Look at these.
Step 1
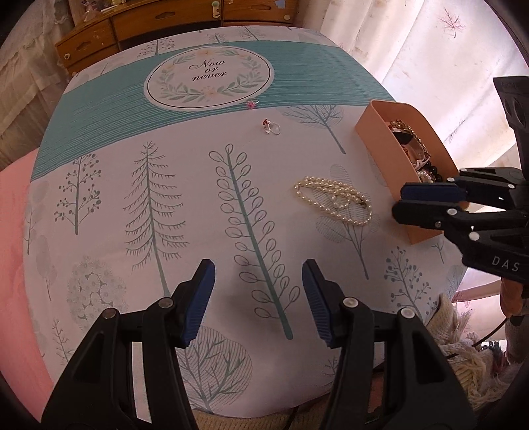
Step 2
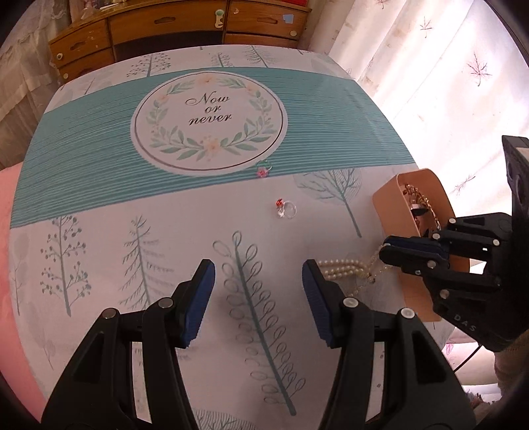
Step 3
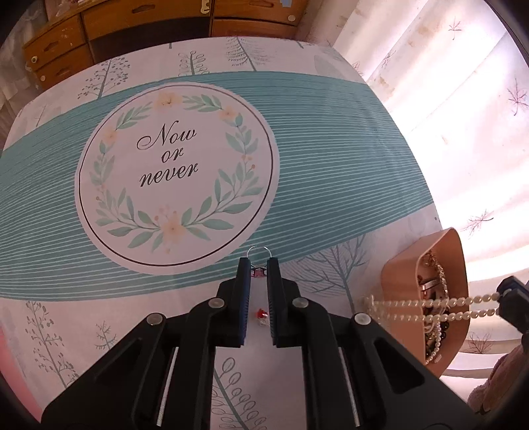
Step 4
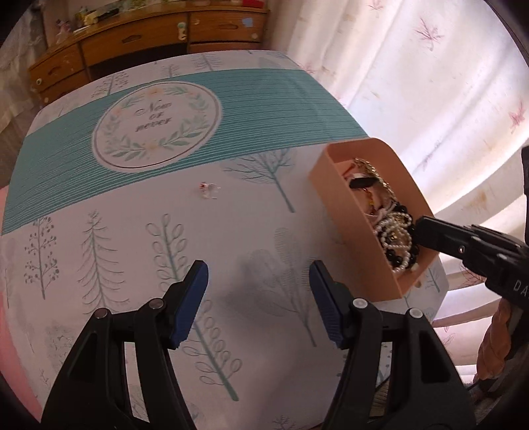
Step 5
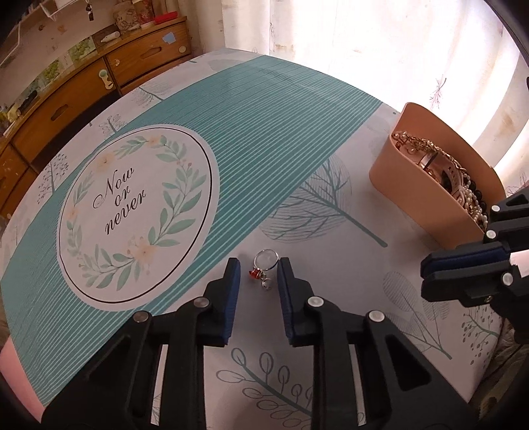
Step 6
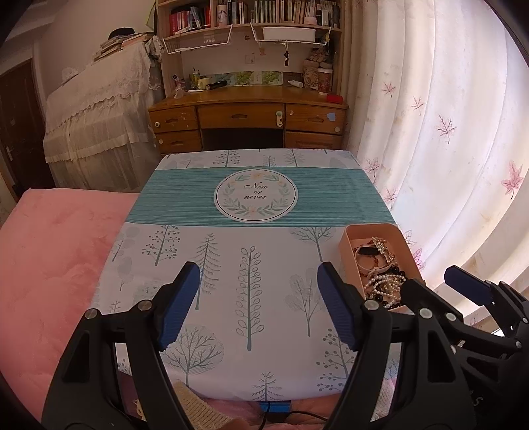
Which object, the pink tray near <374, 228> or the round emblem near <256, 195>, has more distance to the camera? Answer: round emblem
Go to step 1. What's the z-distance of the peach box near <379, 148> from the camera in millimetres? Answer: 202
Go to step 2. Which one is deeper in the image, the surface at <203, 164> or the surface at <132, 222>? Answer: surface at <203, 164>
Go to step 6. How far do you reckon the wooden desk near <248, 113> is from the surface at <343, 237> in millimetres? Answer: 918
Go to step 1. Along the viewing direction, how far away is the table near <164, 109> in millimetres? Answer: 216
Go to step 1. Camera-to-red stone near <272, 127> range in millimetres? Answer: 217
